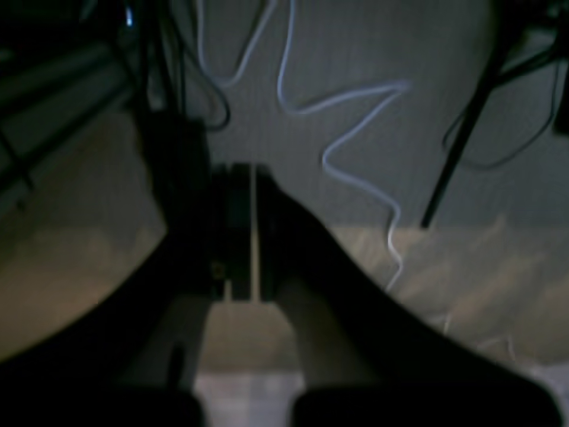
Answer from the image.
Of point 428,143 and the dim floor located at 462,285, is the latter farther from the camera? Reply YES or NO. YES.
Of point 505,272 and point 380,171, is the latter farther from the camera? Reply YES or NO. NO.
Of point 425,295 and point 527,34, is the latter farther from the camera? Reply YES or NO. NO.
